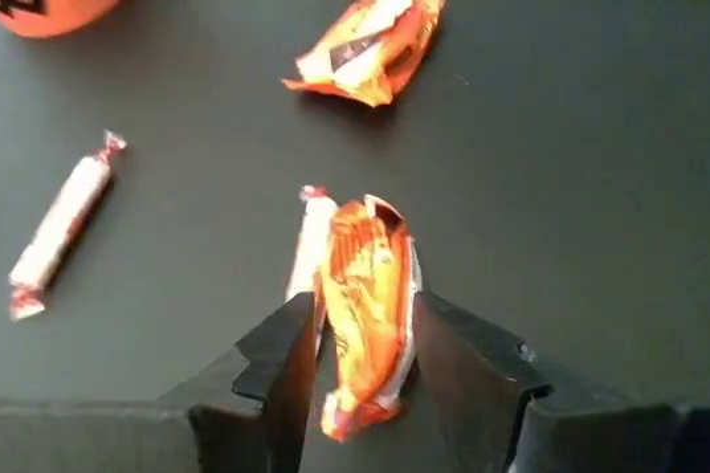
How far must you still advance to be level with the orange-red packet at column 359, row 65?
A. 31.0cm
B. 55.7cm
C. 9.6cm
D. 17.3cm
C
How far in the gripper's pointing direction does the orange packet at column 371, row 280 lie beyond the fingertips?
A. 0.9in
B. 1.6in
A
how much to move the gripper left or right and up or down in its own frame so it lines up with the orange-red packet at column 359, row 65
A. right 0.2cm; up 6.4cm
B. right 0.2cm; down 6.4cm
A
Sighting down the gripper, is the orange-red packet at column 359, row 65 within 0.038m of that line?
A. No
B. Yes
A
